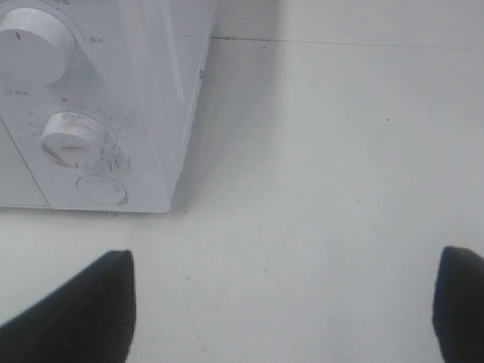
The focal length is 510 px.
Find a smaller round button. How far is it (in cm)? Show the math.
Location: (104, 190)
Opposite edges: (77, 189), (125, 189)
Size in the image = 125 - 77 = 48 px
Physical size ≈ 3.5 cm
Depth = focal length * physical size / size in the image = 510 * 3.5 / 48 = 37.2 cm
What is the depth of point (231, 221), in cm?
41.5
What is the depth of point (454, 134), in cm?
48.9
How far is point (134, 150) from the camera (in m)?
0.341
